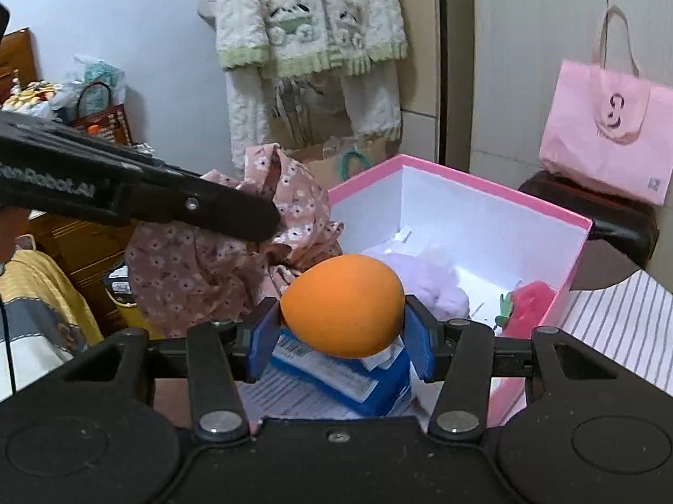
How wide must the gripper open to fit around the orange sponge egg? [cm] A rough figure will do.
4 centimetres
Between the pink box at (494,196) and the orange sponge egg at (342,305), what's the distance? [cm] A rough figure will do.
26 centimetres
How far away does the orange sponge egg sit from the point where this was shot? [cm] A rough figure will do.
13 centimetres
